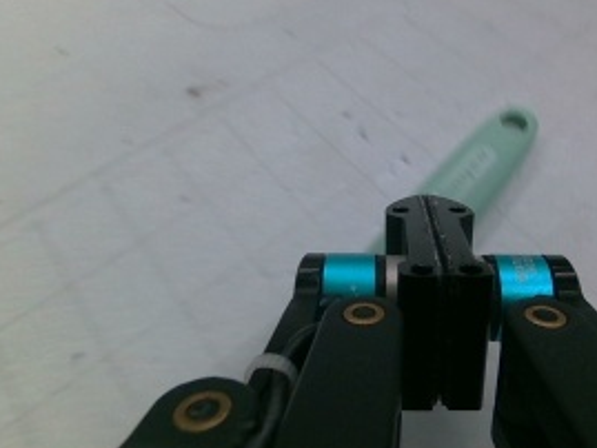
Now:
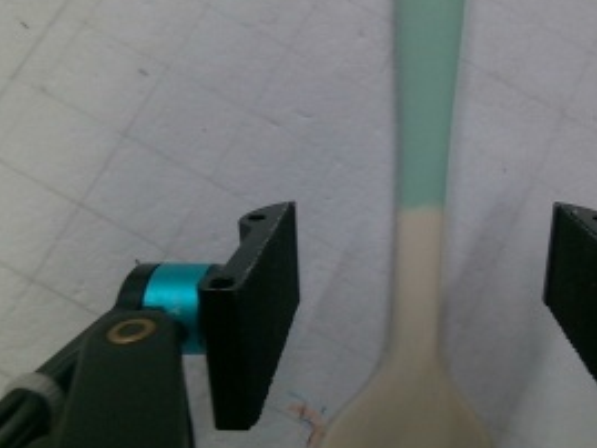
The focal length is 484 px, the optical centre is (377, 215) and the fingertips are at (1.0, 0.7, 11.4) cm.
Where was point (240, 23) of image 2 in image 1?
[281, 185]
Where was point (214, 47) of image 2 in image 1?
[248, 197]
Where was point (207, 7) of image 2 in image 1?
[262, 168]
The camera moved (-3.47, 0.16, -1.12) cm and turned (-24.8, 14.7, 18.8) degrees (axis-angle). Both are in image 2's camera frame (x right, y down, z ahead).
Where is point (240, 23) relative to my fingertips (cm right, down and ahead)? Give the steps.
In image 1: (281, 185)
Lens distortion: small
With the camera's turn undone = (281, 185) rotated by (24.8, -14.7, -18.8) degrees = (76, 9)
Parallax in x = 76 - 240 = -164 px
Pixels from centre = 76 - 377 = -301 px
Depth = (focal length * move right - pixels from centre * move ahead) / parallax = (484 * (-3.47) - (-301) * (-1.12)) / (-164) = (-1679.48 - 337.12) / (-164) = -2016.6 / (-164) = 12.3 cm
Right of the camera = (x - centre x) * depth / focal length = (240 - 377) * 12.3 / 484 = -3.5 cm
Down from the camera = (y - centre y) * depth / focal length = (23 - 215) * 12.3 / 484 = -4.9 cm
From the fingertips = (right, down, depth) - fingertips = (-3.5, -4.9, 12.3) - (1.0, 0.7, 11.4) = (-4.5, -5.6, 0.9) cm
Between the fingers? no
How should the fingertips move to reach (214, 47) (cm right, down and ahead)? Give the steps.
In image 1: (248, 197)
Lens distortion: small
With the camera's turn undone = (248, 197) rotated by (24.8, -14.7, -18.8) degrees = (42, 36)
Parallax in x = 42 - 214 = -172 px
Pixels from centre = 42 - 377 = -335 px
Depth = (focal length * move right - pixels from centre * move ahead) / parallax = (484 * (-3.47) - (-335) * (-1.12)) / (-172) = (-1679.48 - 375.2) / (-172) = -2054.68 / (-172) = 11.9 cm
Right of the camera = (x - centre x) * depth / focal length = (214 - 377) * 11.9 / 484 = -4.0 cm
Down from the camera = (y - centre y) * depth / focal length = (47 - 215) * 11.9 / 484 = -4.1 cm
From the fingertips = (right, down, depth) - fingertips = (-4.0, -4.1, 11.9) - (1.0, 0.7, 11.4) = (-5.0, -4.8, 0.5) cm
Between the fingers? no
